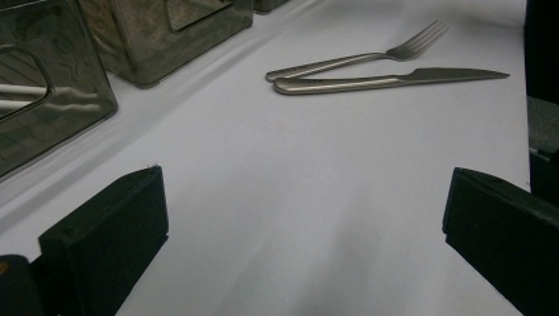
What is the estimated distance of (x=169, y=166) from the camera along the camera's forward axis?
0.572ft

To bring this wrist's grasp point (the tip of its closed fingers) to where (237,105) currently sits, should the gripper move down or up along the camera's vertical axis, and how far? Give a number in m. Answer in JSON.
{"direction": "up", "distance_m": 0.047}

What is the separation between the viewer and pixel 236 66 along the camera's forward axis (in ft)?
0.824

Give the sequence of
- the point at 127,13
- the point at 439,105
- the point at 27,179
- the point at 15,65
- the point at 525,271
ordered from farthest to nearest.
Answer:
1. the point at 439,105
2. the point at 127,13
3. the point at 27,179
4. the point at 15,65
5. the point at 525,271

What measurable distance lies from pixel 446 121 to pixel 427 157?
0.049m

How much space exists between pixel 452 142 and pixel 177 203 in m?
0.193

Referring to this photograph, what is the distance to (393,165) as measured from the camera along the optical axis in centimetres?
19.0

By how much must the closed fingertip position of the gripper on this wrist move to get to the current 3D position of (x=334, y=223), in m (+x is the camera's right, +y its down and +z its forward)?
(0.020, 0.028, 0.044)

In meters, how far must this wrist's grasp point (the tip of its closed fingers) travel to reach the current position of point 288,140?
0.086

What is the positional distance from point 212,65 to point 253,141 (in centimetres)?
9.9

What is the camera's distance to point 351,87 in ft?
0.778

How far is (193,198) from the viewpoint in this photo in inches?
6.36

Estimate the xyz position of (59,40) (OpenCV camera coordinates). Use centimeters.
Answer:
(-11.9, -6.4, 15.4)

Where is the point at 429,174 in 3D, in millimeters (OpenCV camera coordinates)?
(98, 11, 186)

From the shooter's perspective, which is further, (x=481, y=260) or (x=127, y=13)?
(x=127, y=13)

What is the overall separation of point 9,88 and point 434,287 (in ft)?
0.760

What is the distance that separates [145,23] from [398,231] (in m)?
0.210

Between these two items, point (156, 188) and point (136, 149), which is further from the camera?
point (136, 149)

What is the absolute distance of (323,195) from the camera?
0.169m

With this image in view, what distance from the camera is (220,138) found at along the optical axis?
0.193 m

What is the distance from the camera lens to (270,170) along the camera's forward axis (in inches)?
7.03

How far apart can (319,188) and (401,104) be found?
0.379 feet

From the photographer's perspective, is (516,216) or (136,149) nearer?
(516,216)

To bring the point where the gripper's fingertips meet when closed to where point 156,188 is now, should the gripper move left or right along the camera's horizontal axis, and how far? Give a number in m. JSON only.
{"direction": "left", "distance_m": 0.043}

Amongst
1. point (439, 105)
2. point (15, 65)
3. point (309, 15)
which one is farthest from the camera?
point (309, 15)

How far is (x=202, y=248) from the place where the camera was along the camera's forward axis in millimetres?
143

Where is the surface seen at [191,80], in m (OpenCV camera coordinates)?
(-0.072, -0.063, 0.233)
